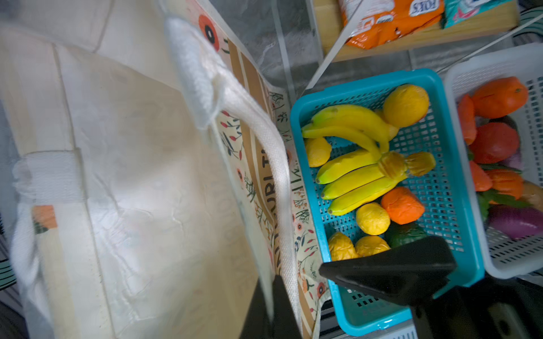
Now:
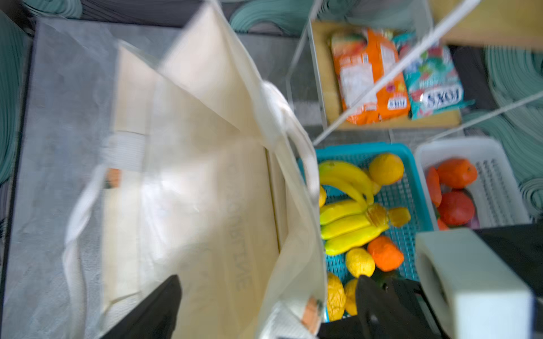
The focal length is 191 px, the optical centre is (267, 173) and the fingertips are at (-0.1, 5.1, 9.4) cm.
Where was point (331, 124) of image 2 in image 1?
[328, 54]
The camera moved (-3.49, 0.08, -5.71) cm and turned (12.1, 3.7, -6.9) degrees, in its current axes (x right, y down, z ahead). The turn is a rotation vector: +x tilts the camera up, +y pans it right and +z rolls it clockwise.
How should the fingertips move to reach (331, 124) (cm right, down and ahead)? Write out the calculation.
Same point in image 1: (328, 54)
Lens distortion: small, but non-square pixels can throw off triangulation
Depth ≈ 30.4 cm
Right of the camera ≈ 10.3 cm
Down from the camera ≈ -7.3 cm
From the fingertips = (right, down, depth) − fingertips = (10.3, -7.3, 30.4) − (-0.1, 5.1, 9.4) = (10.4, -12.4, 21.0) cm
If I closed now, would that point be between the fingertips? no
